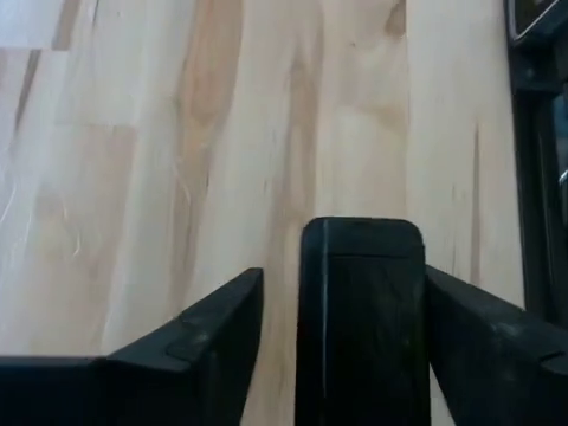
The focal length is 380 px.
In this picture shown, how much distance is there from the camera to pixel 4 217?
7.37 inches

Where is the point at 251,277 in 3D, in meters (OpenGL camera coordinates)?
(-0.008, -0.016, -0.097)

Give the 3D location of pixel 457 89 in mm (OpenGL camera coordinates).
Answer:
(88, 63, -191)

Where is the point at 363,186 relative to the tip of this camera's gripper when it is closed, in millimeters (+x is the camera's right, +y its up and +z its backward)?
(24, 33, -74)

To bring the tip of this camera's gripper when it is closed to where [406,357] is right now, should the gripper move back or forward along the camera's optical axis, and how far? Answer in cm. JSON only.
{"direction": "back", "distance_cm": 2.2}

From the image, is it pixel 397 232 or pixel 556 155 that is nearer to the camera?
pixel 397 232

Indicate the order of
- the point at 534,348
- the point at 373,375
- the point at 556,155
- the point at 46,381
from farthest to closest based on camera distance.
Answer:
the point at 556,155
the point at 373,375
the point at 534,348
the point at 46,381

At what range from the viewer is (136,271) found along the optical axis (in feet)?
0.588

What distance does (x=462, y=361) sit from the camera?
77mm

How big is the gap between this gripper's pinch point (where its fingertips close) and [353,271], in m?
0.018

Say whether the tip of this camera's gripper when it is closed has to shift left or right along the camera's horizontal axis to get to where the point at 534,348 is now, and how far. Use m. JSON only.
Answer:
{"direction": "right", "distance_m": 0.025}

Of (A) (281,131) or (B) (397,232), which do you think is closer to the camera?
(B) (397,232)

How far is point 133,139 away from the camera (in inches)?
7.59

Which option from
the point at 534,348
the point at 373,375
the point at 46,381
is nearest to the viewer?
the point at 46,381

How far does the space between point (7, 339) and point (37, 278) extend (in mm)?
29

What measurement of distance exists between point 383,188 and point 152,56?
138 millimetres

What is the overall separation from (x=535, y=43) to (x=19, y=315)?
27.1cm

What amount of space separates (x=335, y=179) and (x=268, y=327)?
0.248ft

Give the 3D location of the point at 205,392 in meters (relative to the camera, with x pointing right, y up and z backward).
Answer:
(-0.013, -0.029, -0.062)

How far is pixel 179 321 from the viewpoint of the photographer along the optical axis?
0.072 m

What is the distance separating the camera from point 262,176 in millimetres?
186

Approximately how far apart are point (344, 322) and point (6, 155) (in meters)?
0.193

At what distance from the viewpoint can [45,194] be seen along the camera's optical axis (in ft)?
0.619

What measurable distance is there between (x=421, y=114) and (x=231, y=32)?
10.8cm

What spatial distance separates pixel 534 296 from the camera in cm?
16.9

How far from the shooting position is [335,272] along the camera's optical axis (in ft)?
0.300

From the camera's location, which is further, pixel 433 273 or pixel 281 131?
pixel 281 131
